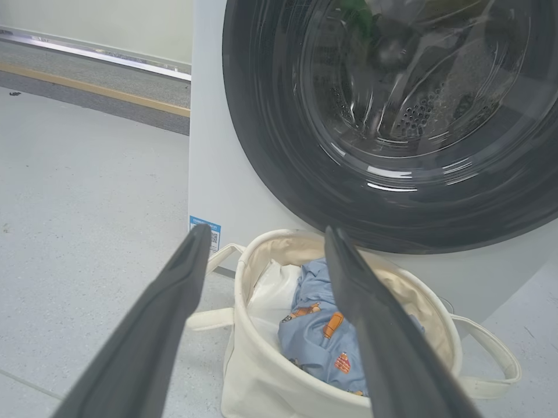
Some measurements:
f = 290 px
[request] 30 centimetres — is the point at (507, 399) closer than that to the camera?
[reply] No
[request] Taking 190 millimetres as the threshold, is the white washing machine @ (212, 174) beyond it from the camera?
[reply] Yes
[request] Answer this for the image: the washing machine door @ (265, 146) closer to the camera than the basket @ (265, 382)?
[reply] No
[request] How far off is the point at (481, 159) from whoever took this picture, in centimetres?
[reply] About 37.0 centimetres from the camera.
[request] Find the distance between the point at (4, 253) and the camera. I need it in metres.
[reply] That's 0.530 metres.
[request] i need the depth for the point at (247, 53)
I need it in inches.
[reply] 12.9 inches, roughly.
